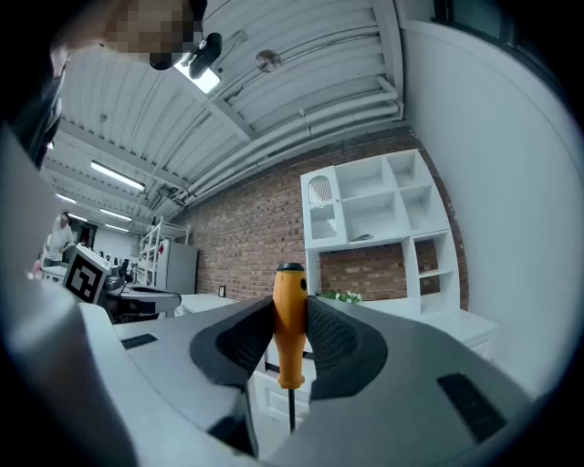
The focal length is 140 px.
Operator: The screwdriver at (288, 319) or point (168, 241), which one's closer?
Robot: screwdriver at (288, 319)
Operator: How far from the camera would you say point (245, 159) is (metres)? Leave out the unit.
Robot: 1.770
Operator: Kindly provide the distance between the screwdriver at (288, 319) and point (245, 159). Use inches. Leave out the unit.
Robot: 82.8
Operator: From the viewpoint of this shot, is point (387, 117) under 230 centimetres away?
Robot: Yes
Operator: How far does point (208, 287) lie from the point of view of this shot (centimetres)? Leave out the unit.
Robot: 187.3
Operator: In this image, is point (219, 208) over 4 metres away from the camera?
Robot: No
